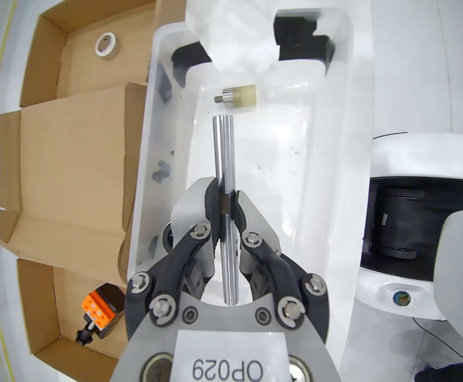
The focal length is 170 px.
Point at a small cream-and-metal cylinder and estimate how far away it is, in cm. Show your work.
Position in the image: (238, 96)
Opposite edges: (213, 100), (256, 95)
Size in pixels = √((256 - 213)² + (100 - 95)²) = 43 px
Physical size ≈ 6.0 cm
Distance from the camera = focal length × physical size / size in pixels = 170 × 6.0 / 43 = 23.7 cm
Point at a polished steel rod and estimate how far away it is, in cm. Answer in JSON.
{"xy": [224, 152], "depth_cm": 12.5}
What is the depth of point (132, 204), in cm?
20.0
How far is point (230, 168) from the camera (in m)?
0.129
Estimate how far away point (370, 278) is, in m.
0.501
